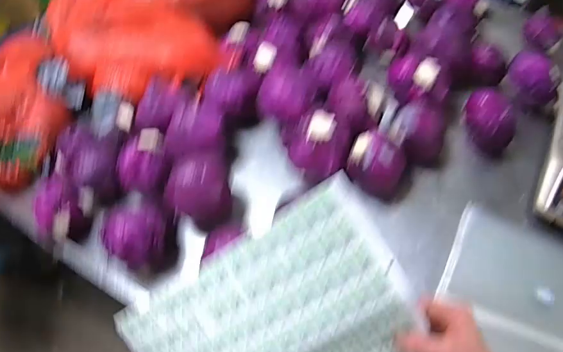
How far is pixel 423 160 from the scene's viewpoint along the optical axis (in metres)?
0.733

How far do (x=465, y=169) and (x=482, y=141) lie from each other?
0.223 feet

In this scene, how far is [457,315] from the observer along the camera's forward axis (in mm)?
340

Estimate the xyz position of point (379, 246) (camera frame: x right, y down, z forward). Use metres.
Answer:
(0.176, 0.124, 0.684)

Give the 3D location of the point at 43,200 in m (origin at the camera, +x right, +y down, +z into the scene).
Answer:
(-0.504, 0.041, 0.728)

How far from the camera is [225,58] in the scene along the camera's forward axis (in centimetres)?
91.3

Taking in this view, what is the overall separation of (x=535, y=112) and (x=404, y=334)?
2.440 ft

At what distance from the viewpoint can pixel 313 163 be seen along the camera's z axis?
0.699 meters

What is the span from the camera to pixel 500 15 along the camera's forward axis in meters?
1.634

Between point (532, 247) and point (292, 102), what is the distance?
0.535m

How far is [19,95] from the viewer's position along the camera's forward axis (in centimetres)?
89.6

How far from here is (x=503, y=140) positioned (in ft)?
2.308

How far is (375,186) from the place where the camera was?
0.673 metres

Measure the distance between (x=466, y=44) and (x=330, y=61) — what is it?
329 millimetres

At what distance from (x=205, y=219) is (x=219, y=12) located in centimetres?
69.9

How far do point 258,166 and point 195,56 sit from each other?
0.331 meters

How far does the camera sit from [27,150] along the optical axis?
89.9 centimetres

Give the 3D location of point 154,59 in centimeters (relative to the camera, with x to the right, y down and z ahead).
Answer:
(-30.1, -28.8, 89.4)
